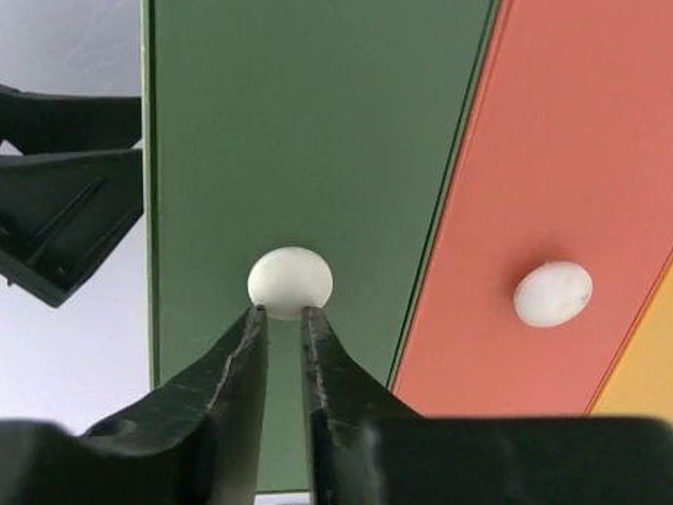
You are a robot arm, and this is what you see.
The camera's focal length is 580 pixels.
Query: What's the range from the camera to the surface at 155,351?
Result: 16.1 cm.
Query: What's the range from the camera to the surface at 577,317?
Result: 17.2 cm.
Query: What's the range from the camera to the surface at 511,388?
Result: 18.6 cm.
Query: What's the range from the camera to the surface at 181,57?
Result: 12.0 cm.
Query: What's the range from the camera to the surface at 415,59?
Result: 12.7 cm.
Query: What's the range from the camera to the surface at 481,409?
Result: 18.8 cm.
